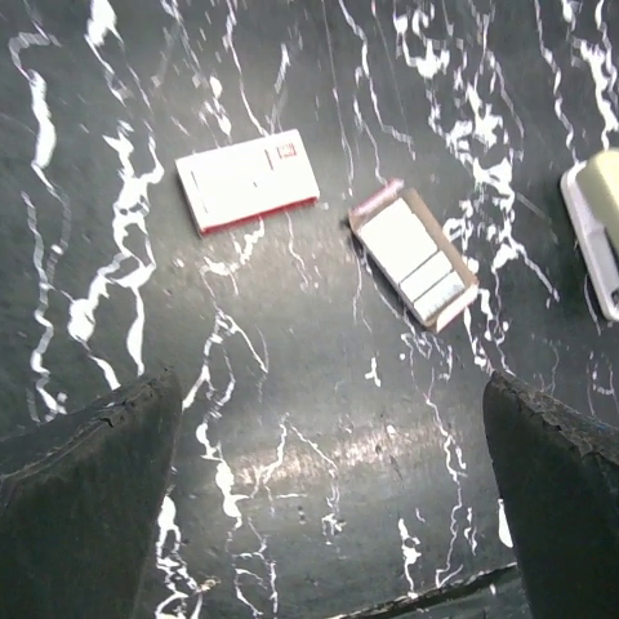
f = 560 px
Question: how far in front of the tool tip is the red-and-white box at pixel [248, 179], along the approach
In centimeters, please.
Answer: 16.3

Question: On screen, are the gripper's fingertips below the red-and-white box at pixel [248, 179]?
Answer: yes

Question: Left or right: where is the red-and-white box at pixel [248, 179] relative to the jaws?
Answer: left

